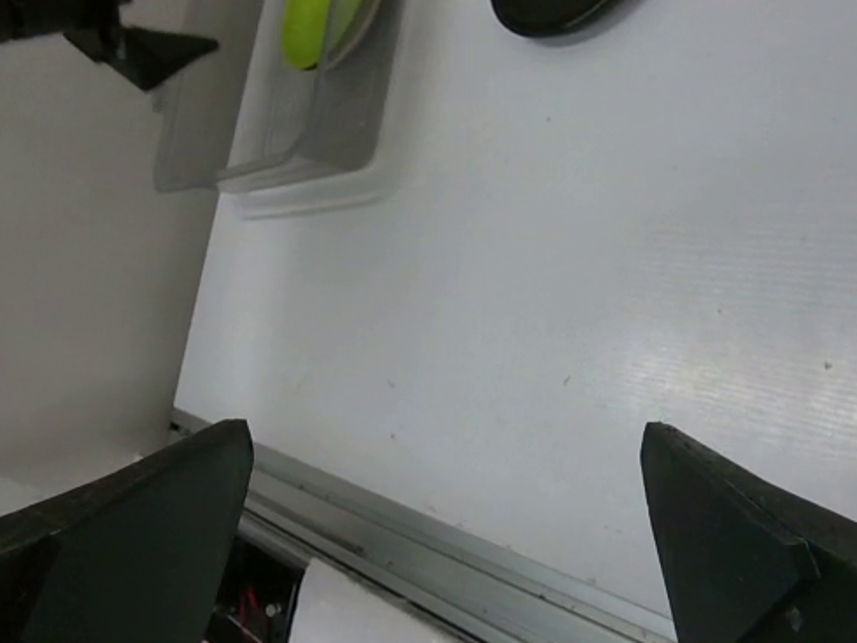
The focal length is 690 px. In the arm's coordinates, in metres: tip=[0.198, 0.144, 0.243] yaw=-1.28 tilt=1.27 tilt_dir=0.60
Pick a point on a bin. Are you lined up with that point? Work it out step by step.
Bin: at (305, 153)
Where the gripper would land if lowered straight down: (823, 491)
Offset right in the picture ≈ -0.322 m
Offset up in the picture ≈ 0.274 m
Picture right, in the arm's axes = (cos(yaw), sin(yaw)) = (cos(-1.28), sin(-1.28)) = (0.287, -0.958)
Picture up, in the arm's axes = (-sin(yaw), cos(yaw)) = (0.958, 0.287)
Move = offset right * picture right + offset up * picture up = -0.322 * (0.287, -0.958) + 0.274 * (0.958, 0.287) = (0.170, 0.387) m
Goal = tip + move = (0.198, 0.144) + (0.170, 0.387) = (0.368, 0.531) m
Distance to move = sqrt(0.170^2 + 0.387^2) = 0.423 m
Lined up (within 0.02 m)? 0.423 >= 0.02, so no
